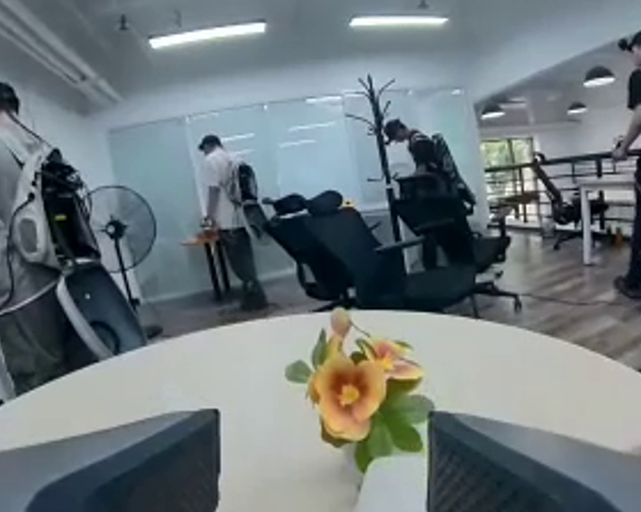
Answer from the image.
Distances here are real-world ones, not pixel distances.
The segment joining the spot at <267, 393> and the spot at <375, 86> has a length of 5.0 metres.
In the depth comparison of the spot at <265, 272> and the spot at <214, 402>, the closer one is the spot at <214, 402>.
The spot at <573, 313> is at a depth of 1.9 metres.
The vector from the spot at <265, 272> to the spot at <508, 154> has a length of 4.5 metres.
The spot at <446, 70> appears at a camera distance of 4.8 metres.
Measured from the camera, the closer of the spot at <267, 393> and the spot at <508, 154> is the spot at <267, 393>.
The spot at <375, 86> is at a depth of 4.7 metres.
